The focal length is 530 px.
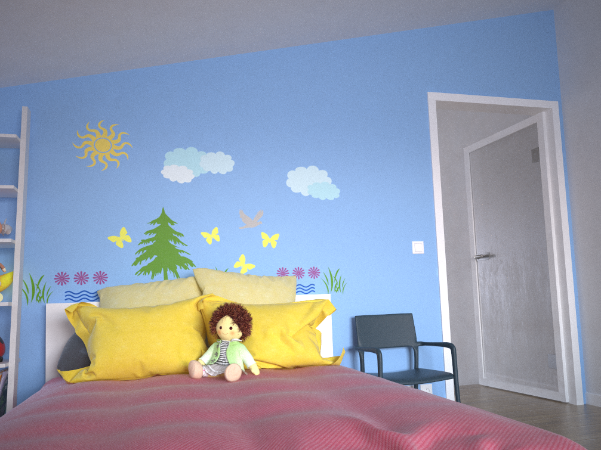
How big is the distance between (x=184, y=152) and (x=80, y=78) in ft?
2.26

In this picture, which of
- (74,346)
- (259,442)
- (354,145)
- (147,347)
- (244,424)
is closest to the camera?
(259,442)

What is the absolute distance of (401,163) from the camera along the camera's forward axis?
345 centimetres

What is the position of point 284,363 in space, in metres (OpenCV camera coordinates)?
(-0.07, 0.62, 2.32)

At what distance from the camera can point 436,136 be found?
3537 millimetres

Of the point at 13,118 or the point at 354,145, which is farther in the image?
the point at 354,145

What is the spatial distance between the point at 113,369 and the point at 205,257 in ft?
3.23

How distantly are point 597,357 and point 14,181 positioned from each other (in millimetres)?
3734

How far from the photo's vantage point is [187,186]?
3071 mm

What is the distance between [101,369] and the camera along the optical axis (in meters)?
2.16

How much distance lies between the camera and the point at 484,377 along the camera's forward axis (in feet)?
14.4

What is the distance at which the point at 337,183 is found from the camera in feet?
10.9

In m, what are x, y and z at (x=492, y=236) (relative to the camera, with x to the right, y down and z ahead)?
(1.58, 0.10, 4.36)

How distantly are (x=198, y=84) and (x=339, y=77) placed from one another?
35.3 inches

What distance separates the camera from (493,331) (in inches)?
170

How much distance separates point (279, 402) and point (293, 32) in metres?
2.35

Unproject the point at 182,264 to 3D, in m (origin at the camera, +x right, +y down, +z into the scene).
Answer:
(-0.67, 0.23, 3.00)

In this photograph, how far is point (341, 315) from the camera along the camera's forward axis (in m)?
3.19

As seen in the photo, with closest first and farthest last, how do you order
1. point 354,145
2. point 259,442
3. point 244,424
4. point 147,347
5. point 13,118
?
point 259,442
point 244,424
point 147,347
point 13,118
point 354,145

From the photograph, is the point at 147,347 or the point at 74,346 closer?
the point at 147,347

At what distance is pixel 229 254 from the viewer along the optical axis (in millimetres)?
3073

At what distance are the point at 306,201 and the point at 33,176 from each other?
1.53 m

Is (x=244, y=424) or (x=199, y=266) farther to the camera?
(x=199, y=266)
